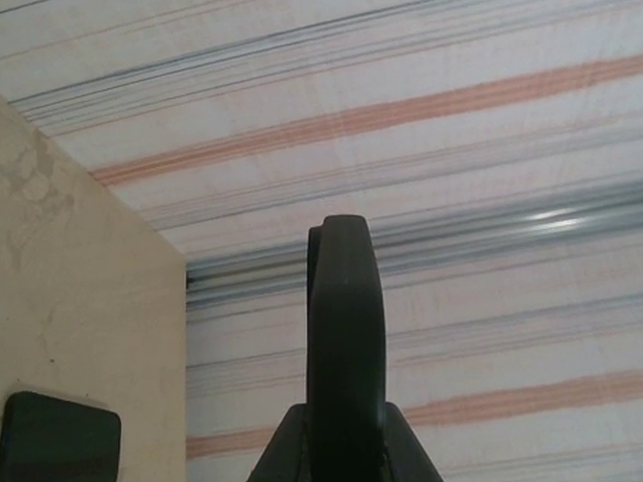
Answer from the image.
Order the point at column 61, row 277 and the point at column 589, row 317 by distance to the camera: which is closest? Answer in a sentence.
In the comparison between the point at column 61, row 277 and the point at column 589, row 317, the closer to the camera is the point at column 61, row 277.
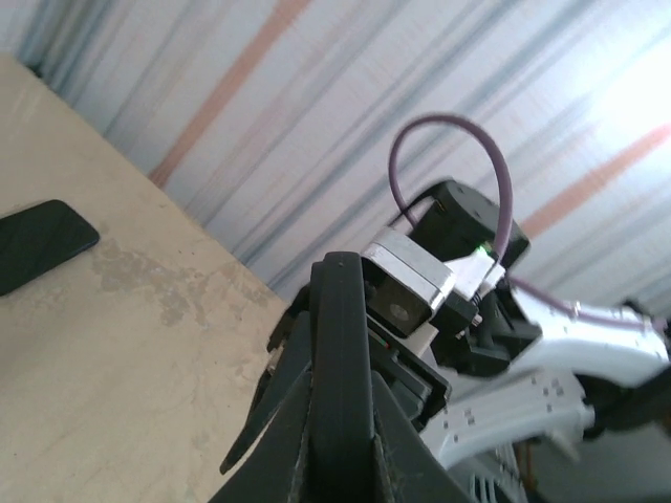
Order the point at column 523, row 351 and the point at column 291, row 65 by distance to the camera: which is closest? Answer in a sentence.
In the comparison between the point at column 523, row 351 and the point at column 291, row 65, the closer to the camera is the point at column 523, row 351.
